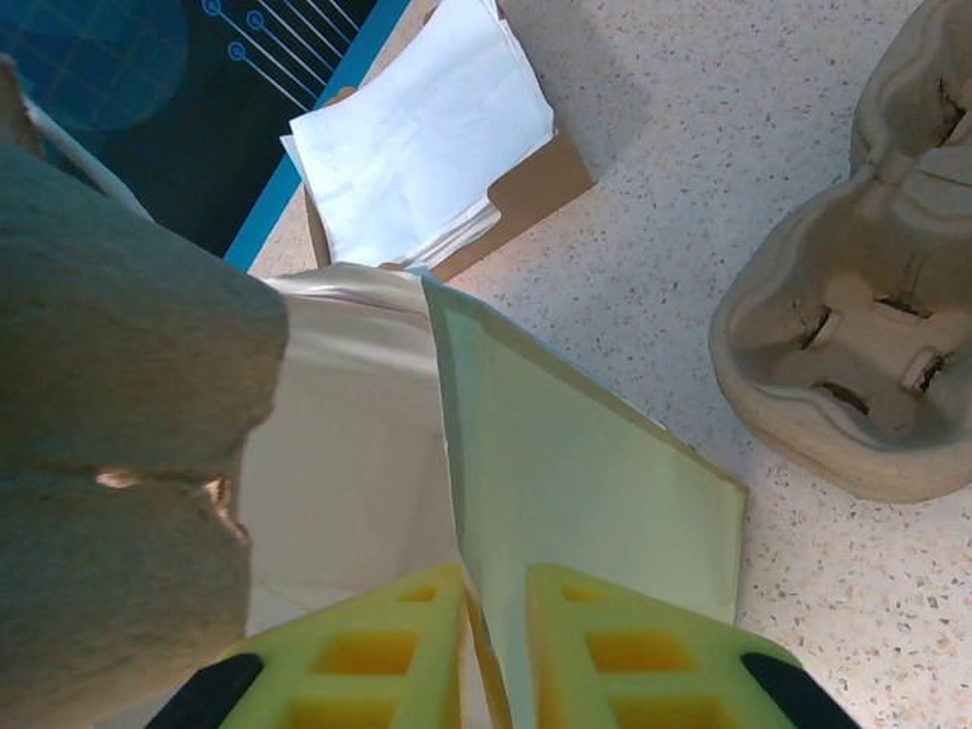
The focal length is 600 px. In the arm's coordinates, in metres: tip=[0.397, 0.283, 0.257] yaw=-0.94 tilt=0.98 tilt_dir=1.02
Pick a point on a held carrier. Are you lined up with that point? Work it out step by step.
Held carrier: at (107, 441)
Going straight down, the gripper lands at: (749, 615)
Gap right in the image ≈ -0.017 m
Gap up in the image ≈ 0.014 m
Image right, in the arm's axes = (cos(yaw), sin(yaw)) = (cos(-0.94), sin(-0.94)) = (0.590, -0.808)
Image up, in the arm's axes = (-sin(yaw), cos(yaw)) = (0.808, 0.590)
Move = gap right · image right + gap up · image up = -0.017 · (0.590, -0.808) + 0.014 · (0.808, 0.590) = (0.001, 0.022) m
Target = tip + move = (0.397, 0.283) + (0.001, 0.022) = (0.398, 0.305) m
Length of the move = √(0.001² + 0.022²) = 0.022 m
Lined up (within 0.02 m)? 0.022 ≥ 0.02, so no
